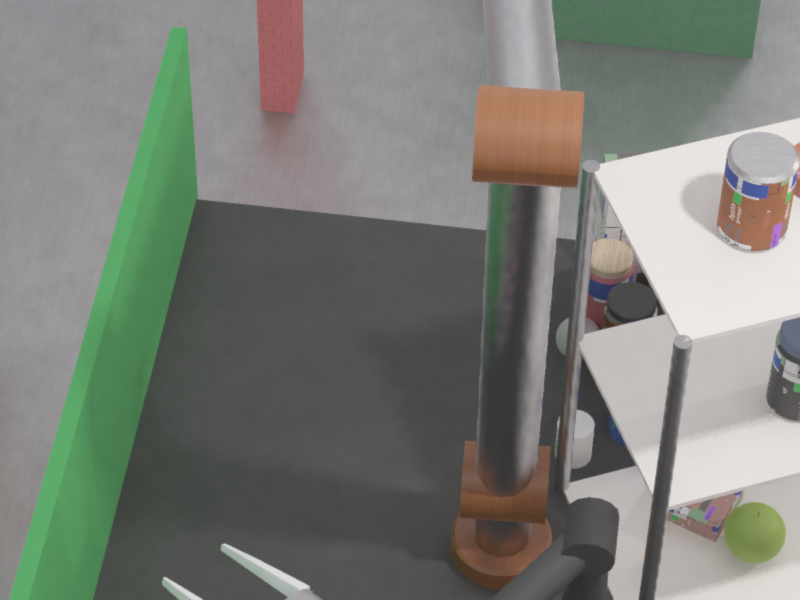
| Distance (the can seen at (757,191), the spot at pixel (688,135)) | 2.24 m. |
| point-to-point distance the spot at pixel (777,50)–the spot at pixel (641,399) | 2.20 m. |
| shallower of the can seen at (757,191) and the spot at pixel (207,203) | The can seen at (757,191). |
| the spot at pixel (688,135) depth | 4.93 m. |
